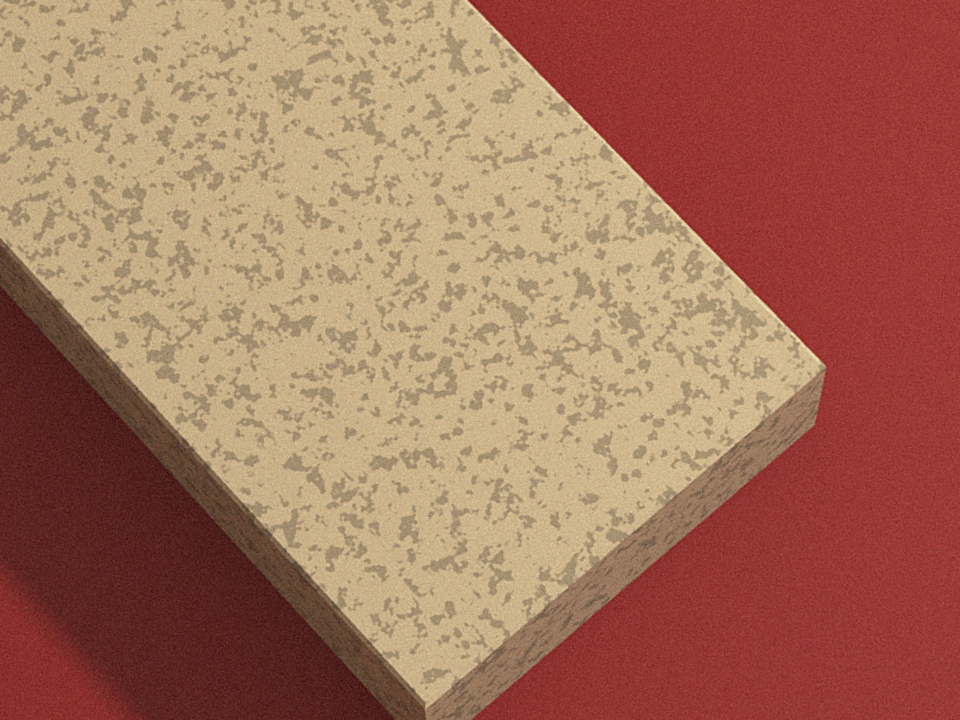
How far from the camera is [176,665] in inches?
30.60

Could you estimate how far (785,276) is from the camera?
804 millimetres

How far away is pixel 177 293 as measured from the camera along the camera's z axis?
768 millimetres

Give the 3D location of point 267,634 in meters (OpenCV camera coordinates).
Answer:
(-0.040, 0.052, 0.779)

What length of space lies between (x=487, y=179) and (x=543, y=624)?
8.5 centimetres

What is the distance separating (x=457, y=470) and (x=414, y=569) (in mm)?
20

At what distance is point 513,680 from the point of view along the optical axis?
30.42 inches

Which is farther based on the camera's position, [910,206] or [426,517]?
[910,206]

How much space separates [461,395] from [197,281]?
5.4 cm

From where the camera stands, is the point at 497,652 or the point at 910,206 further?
the point at 910,206

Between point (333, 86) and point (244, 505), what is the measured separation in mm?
85

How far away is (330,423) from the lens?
29.86 inches

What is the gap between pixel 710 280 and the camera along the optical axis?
76.8 centimetres

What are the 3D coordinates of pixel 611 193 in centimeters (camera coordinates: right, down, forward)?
(2.5, -3.1, 77.4)

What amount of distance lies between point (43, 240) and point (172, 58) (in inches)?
1.72

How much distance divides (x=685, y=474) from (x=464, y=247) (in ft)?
0.197

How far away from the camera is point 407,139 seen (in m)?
0.778

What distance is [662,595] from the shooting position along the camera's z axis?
0.781 metres

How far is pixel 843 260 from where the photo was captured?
2.640 ft

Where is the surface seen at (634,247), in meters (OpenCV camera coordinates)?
(0.029, -0.021, 0.770)
